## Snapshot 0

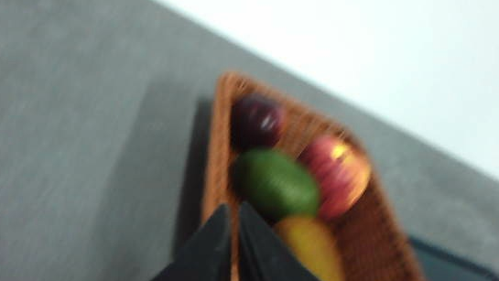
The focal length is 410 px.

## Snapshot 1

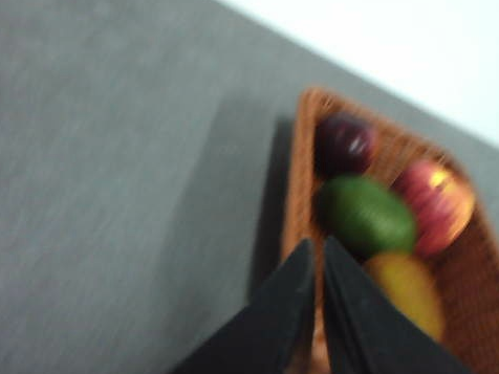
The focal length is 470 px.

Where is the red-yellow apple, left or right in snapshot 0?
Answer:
right
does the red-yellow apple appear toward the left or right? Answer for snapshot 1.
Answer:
right
